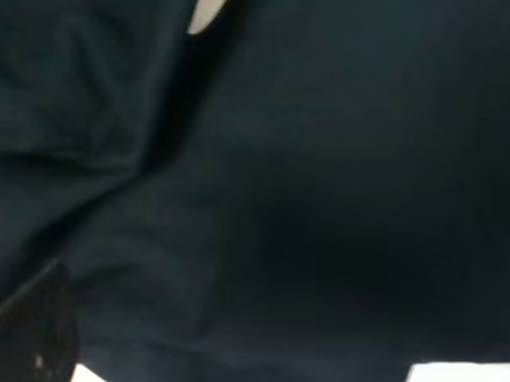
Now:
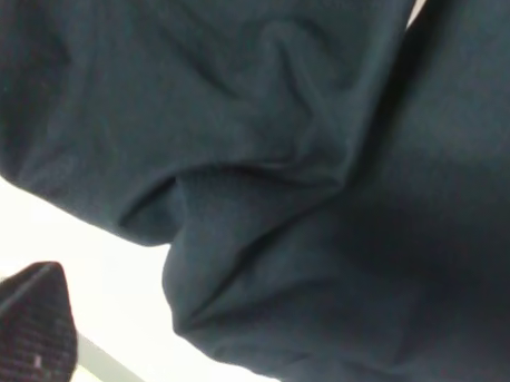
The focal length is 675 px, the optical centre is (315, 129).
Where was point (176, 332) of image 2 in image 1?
out of view
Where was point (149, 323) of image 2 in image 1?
out of view
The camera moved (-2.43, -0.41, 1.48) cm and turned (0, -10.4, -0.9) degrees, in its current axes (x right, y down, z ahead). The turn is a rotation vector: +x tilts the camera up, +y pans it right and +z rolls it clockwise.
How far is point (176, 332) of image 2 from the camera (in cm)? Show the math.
Match in image 1: out of view, so can't triangulate
Depth ~ 20.5 cm
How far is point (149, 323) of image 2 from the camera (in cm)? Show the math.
Match in image 1: out of view, so can't triangulate
Depth ~ 20.7 cm
